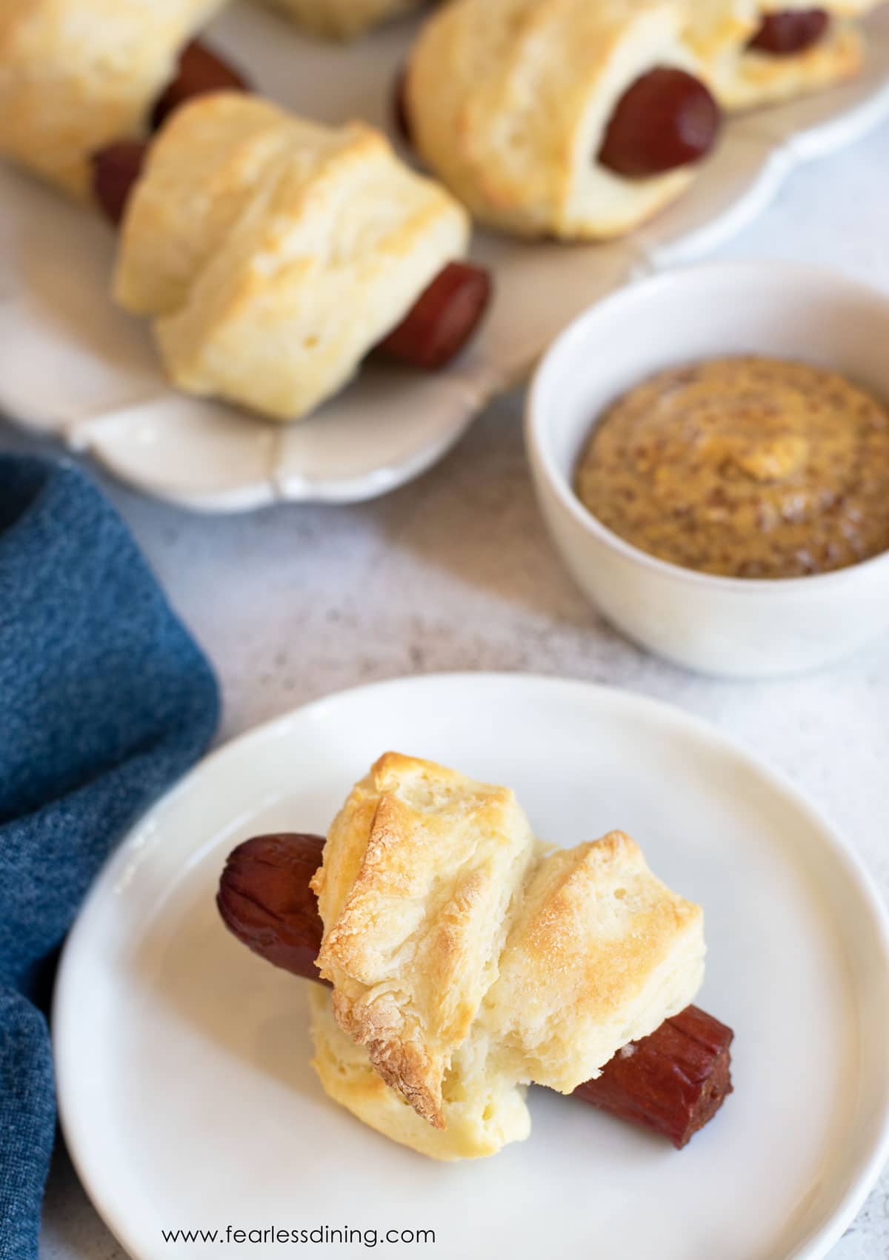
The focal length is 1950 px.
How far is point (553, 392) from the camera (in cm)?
51.4
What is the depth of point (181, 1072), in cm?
43.0
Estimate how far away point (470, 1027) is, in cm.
39.2
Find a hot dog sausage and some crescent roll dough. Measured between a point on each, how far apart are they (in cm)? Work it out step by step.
Hot dog sausage: at (626, 1083), depth ≈ 39.9 cm
Crescent roll dough: at (482, 961), depth ≈ 39.5 cm
Gap across the image ≈ 3.9 cm
Depth gap = 39.9 - 39.5 = 0.4 cm
Distance = sqrt(gap across the image^2 + depth gap^2) = sqrt(3.9^2 + 0.4^2) = 3.9 cm
